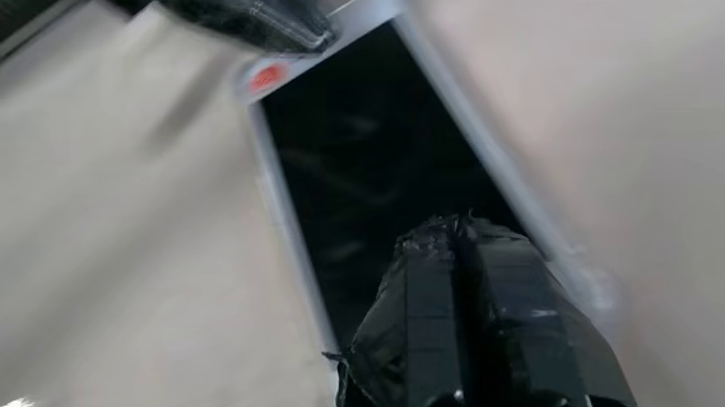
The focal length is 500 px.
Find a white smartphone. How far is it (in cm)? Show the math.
Pixel: (354, 162)
Endpoints: (293, 254), (495, 139)
Size in the image = sqrt((495 - 293)^2 + (254 - 139)^2) = 232 px
Real size ≈ 5.9 cm
Distance = focal length * real size / size in the image = 500 * 5.9 / 232 = 12.7 cm
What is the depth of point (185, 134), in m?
0.161
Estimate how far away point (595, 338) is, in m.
0.064
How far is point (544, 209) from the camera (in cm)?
11.2
